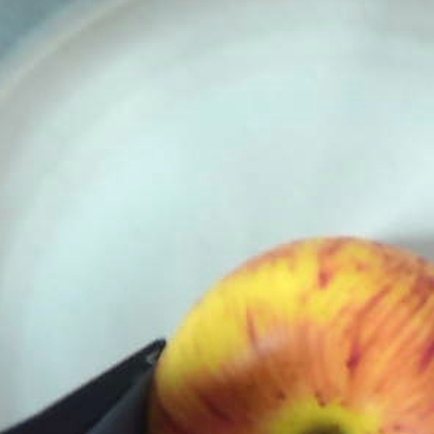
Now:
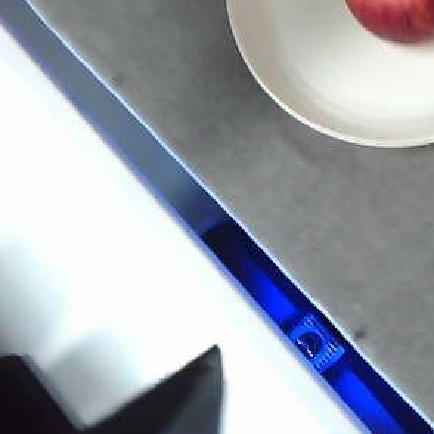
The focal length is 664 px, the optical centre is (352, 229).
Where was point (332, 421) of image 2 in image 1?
out of view
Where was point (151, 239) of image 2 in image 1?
out of view
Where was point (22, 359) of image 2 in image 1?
out of view
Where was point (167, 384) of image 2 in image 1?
on the gripper
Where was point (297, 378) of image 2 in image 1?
out of view
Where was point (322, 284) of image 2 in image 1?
out of view
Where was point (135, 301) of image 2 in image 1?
out of view
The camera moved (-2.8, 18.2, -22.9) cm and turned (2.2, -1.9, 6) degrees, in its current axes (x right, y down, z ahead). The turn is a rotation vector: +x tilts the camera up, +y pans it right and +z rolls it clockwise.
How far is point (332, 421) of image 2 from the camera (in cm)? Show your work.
Match in image 1: out of view, so can't triangulate
Depth ≈ 37.0 cm
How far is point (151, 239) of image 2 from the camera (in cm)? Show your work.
Match in image 1: out of view, so can't triangulate
Depth ≈ 39.8 cm
